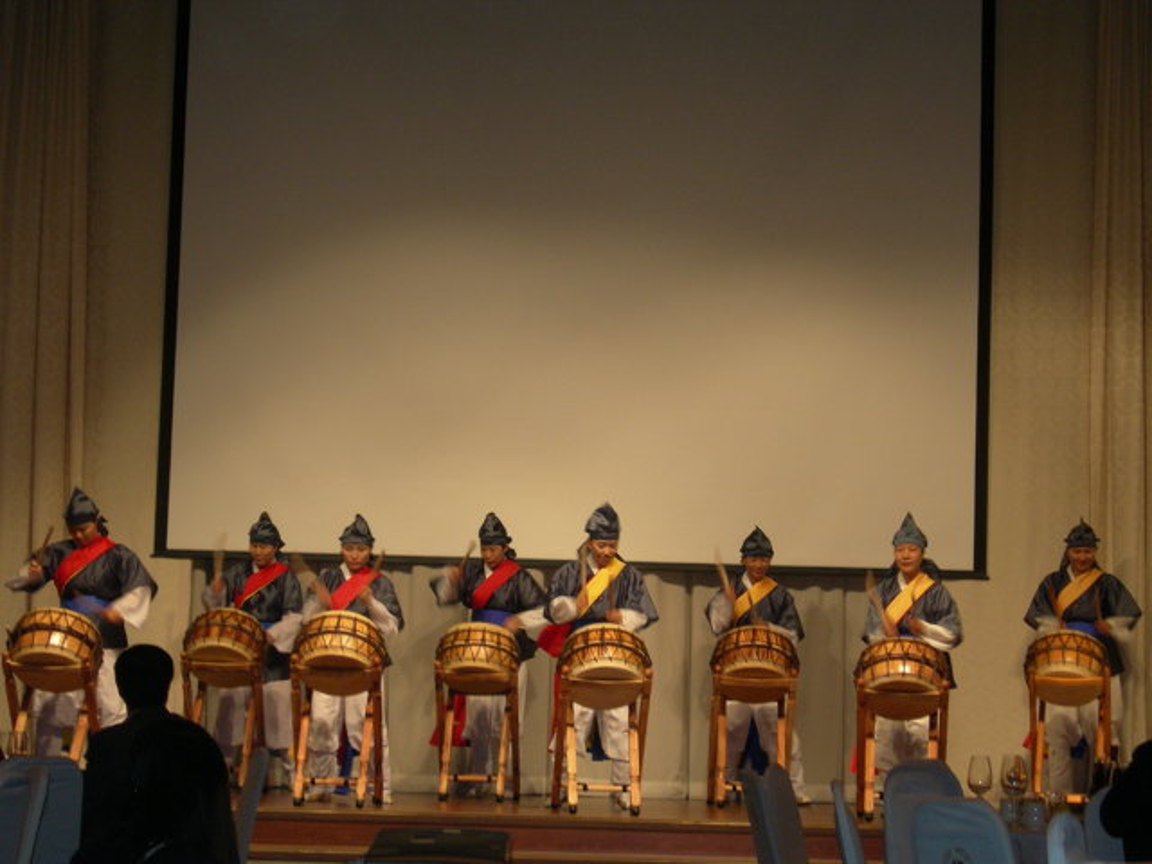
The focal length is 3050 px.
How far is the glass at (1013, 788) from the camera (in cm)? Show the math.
Endpoints: (1014, 753), (1014, 822)
True size ≈ 20.8 cm
Apparent size = 822 − 753 = 69 px
Depth = focal length × true size ÷ apparent size = 3050 × 20.8 ÷ 69 = 919.4 cm
